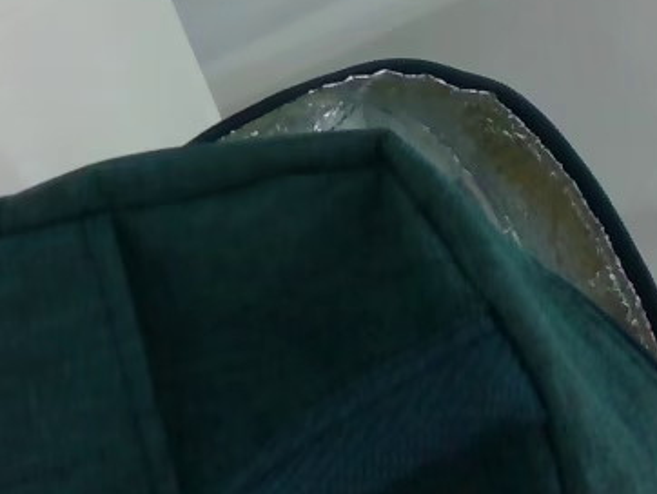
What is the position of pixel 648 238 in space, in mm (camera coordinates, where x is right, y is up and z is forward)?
(431, 12, 1513)

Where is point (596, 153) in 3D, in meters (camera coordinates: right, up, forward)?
(0.358, 0.126, 1.492)

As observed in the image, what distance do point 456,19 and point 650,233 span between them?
0.390 metres

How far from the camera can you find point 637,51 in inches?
57.40

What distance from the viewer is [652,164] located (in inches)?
58.62

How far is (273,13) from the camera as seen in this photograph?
116.1 cm

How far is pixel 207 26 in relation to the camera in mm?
1113

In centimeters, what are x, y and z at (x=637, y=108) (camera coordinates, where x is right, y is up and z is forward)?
(40.9, 18.5, 147.4)

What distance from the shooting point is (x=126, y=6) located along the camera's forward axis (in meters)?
0.684

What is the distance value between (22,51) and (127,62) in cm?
13.9

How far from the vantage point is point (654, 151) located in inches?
58.47

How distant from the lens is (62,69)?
0.554 meters

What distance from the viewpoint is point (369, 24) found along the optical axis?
4.553 feet

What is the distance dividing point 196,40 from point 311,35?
0.716 ft

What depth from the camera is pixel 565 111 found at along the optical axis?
148.0 cm

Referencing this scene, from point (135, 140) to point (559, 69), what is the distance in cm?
96.6
